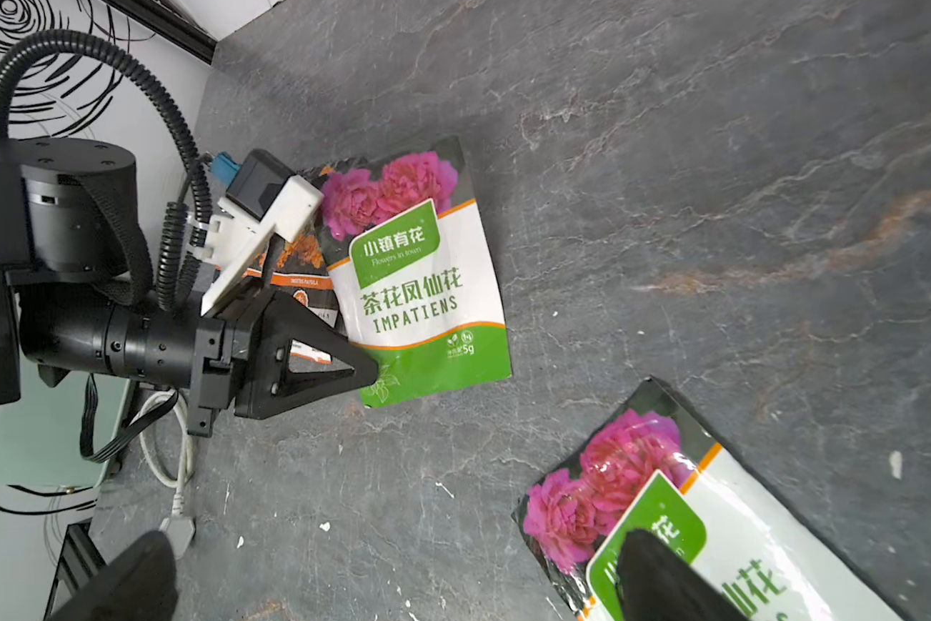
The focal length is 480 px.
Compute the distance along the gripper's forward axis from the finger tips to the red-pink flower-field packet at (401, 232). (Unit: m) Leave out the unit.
0.286
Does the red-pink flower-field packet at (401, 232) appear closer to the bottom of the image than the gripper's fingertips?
no
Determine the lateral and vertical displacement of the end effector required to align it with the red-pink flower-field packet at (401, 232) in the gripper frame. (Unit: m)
left by 0.001 / down by 0.048
